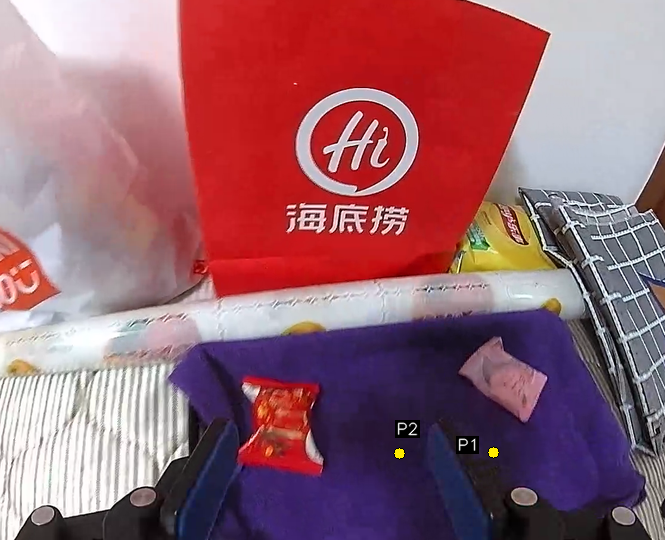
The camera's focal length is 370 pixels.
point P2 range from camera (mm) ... 232
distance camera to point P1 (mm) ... 235
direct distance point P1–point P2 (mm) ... 78
